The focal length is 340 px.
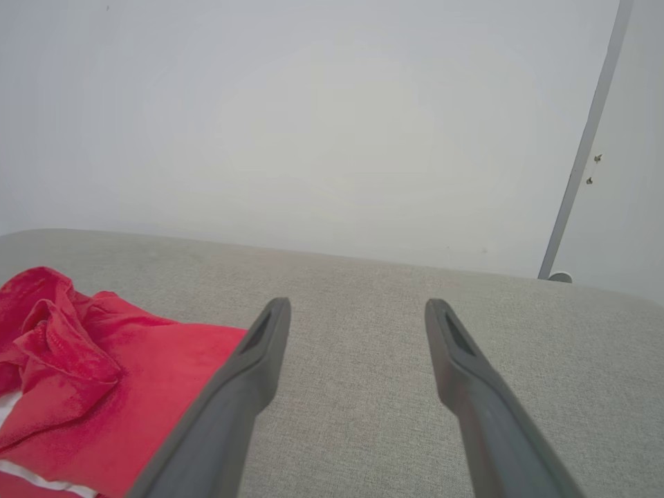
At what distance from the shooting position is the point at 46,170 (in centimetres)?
80.0

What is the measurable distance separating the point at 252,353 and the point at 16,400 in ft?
0.872

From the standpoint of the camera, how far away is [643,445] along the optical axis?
207mm

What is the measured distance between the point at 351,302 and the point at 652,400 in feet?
0.882

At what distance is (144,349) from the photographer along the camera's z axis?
0.822 feet

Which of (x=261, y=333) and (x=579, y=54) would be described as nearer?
(x=261, y=333)

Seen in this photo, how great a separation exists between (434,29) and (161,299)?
19.70 inches

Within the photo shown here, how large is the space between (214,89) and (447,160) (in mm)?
412

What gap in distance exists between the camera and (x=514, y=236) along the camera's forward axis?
56.6 centimetres

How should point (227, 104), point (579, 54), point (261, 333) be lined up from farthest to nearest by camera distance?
point (227, 104) > point (579, 54) > point (261, 333)

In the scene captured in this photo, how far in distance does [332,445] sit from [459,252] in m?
0.466

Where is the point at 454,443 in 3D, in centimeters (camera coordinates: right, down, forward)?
(8.2, 13.0, 21.4)

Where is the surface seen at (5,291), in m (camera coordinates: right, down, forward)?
(-0.238, 0.031, 0.255)

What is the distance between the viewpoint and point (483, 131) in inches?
20.50

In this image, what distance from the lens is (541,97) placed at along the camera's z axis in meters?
0.482

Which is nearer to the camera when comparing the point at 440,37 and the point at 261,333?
the point at 261,333

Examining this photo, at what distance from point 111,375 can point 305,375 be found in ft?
0.429

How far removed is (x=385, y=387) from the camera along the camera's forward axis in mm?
257

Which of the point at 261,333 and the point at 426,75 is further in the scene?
the point at 426,75

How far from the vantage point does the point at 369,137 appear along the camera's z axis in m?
0.573

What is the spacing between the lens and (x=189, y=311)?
1.165 feet

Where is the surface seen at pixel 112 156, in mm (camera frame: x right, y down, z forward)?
(-443, -186, 733)

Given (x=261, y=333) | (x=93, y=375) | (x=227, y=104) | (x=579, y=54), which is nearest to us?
(x=261, y=333)
